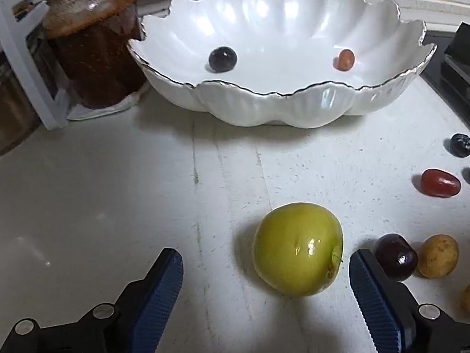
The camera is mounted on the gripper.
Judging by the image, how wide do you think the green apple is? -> It's about 43 millimetres across.
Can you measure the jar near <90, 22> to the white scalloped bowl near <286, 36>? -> 231 millimetres or so.
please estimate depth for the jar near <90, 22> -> It's roughly 204 millimetres from the lens.
